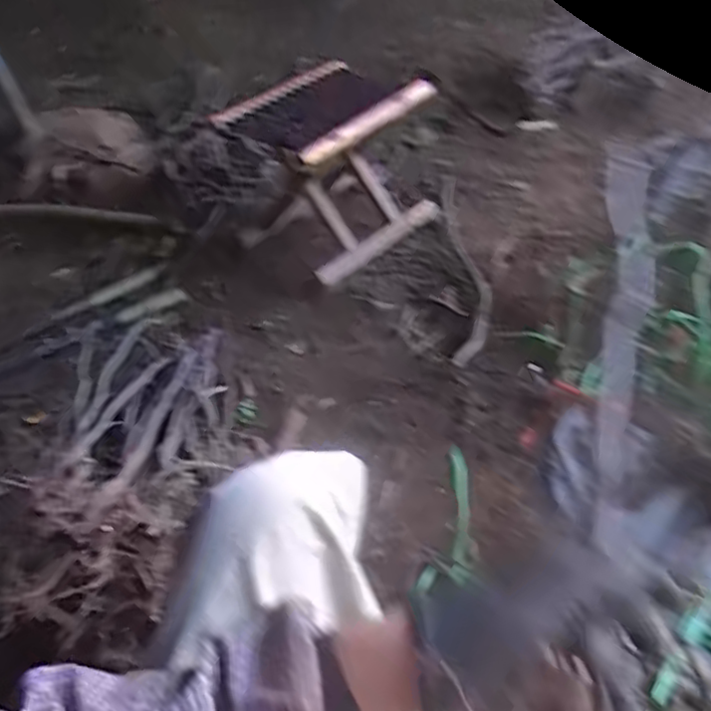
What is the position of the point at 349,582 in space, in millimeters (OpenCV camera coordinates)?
(-5, 170, 524)

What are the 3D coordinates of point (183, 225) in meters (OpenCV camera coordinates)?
(-0.429, -0.324, 1.738)

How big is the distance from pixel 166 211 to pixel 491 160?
0.79 m

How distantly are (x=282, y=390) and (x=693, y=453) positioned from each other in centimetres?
66.8

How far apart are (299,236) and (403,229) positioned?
0.23m

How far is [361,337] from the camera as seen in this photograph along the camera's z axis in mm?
1270

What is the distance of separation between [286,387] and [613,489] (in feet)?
1.88

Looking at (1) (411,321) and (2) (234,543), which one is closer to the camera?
(2) (234,543)

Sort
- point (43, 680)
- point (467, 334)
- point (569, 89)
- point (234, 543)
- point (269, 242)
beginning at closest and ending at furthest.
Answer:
point (43, 680) < point (234, 543) < point (467, 334) < point (269, 242) < point (569, 89)

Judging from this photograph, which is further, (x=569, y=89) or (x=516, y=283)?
(x=569, y=89)

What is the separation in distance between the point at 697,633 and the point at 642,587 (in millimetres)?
564

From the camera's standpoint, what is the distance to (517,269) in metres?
1.27

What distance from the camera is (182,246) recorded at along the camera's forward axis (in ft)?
5.05

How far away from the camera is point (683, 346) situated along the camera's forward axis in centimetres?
110.0

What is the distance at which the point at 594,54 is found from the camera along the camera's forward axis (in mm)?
1775

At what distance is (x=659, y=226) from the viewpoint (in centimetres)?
125.1

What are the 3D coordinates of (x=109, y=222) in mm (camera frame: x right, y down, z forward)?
(-557, -301, 1576)

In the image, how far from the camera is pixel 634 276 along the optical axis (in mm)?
1164

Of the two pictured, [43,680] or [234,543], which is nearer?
[43,680]

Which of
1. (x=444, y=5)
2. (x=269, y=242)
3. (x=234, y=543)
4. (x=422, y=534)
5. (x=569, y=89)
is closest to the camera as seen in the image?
(x=234, y=543)

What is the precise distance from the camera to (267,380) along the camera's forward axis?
4.140 feet

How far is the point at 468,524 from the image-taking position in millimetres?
1038

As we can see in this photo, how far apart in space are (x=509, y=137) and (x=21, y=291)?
3.924 feet
